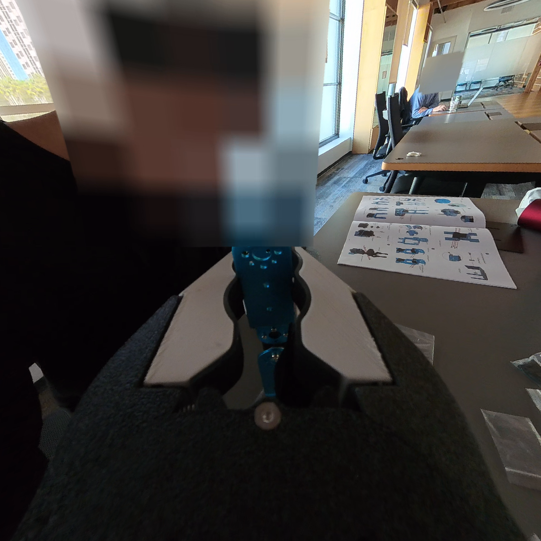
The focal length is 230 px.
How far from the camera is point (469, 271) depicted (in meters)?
0.416

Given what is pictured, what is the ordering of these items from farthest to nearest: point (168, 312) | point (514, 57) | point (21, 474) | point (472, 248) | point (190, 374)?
point (514, 57) > point (472, 248) > point (21, 474) > point (168, 312) > point (190, 374)

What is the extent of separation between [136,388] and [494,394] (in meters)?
0.361

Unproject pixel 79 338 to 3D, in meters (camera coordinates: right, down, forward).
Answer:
(-0.251, 0.090, 0.299)

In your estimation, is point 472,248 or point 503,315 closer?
point 503,315

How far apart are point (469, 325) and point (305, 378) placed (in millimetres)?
376

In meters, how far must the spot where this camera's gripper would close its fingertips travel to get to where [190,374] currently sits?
0.101

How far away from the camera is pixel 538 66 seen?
4.377 meters

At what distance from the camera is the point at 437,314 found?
1.146ft

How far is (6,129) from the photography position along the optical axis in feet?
0.739

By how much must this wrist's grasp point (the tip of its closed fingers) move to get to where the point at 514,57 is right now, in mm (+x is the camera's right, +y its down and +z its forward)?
(4779, -4161, 4295)

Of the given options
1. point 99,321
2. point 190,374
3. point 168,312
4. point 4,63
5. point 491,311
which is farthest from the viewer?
point 4,63

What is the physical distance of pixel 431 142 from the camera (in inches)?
50.30

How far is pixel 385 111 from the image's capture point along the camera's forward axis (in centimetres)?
140.1

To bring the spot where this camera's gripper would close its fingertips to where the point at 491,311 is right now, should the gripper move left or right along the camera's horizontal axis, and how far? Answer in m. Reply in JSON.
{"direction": "right", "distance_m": 0.332}

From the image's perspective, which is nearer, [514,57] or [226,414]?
[226,414]

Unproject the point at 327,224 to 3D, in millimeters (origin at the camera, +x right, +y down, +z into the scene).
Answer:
(160, -129, 640)

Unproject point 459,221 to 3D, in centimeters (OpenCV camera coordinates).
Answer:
(44.9, -11.6, 54.0)

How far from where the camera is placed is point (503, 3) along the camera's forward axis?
14.028 feet

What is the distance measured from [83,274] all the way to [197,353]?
28.9 centimetres

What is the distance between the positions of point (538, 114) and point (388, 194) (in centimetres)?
580.7

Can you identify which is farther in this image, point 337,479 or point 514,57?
point 514,57

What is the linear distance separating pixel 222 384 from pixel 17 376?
298mm

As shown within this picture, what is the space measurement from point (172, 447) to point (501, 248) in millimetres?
636

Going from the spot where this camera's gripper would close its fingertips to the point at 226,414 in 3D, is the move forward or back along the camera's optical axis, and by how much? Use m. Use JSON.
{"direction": "back", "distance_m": 0.100}

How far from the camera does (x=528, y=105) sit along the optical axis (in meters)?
4.414

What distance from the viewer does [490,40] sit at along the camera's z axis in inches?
176.82
